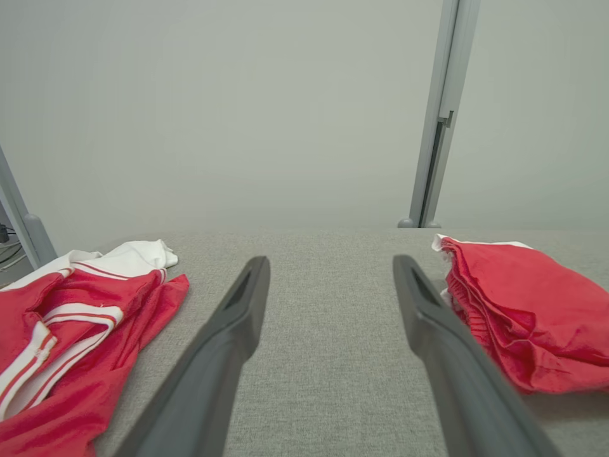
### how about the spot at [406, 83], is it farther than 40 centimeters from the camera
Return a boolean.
true

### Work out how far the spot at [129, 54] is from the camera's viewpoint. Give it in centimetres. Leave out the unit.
66.2

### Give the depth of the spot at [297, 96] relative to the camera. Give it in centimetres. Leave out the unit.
67.5

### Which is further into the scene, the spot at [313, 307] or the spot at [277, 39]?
spot at [277, 39]

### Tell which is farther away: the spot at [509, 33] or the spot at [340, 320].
spot at [509, 33]

